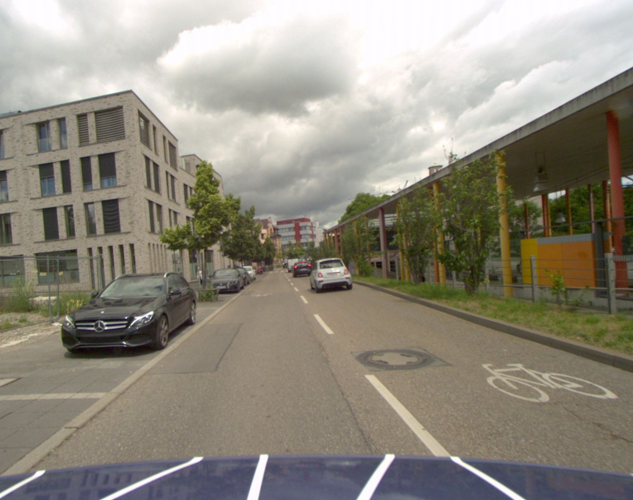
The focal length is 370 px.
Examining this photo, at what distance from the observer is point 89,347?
5720 mm

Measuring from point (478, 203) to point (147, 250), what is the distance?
73.2ft

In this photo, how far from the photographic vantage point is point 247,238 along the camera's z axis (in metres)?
32.8

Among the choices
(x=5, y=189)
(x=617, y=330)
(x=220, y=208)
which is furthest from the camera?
(x=5, y=189)

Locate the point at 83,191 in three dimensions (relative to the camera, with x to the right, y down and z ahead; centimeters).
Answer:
(-1743, -436, 2566)

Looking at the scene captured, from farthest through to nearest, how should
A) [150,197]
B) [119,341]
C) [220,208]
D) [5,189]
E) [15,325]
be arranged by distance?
[5,189]
[150,197]
[220,208]
[15,325]
[119,341]

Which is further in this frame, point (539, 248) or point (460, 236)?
point (539, 248)

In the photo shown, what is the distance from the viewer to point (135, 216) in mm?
25233

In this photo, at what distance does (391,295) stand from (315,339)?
6.32m

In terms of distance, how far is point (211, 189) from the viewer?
1553 centimetres

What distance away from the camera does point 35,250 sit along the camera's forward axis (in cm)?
2592

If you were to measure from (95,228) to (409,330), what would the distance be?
84.8ft

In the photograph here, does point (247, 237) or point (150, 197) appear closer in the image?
point (150, 197)

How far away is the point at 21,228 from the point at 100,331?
1104 inches

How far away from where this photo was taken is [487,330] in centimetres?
774

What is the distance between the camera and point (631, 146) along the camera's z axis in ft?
51.3

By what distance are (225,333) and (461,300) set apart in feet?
21.5

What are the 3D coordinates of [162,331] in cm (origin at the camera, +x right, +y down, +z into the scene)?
(-297, 155, 667)

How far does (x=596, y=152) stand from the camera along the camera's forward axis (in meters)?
15.9

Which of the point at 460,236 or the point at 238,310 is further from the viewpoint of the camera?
the point at 238,310

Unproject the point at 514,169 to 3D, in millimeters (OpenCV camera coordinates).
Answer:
(8617, -3523, 18373)

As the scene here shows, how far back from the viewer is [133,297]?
27.5ft

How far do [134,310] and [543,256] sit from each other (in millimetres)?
12654
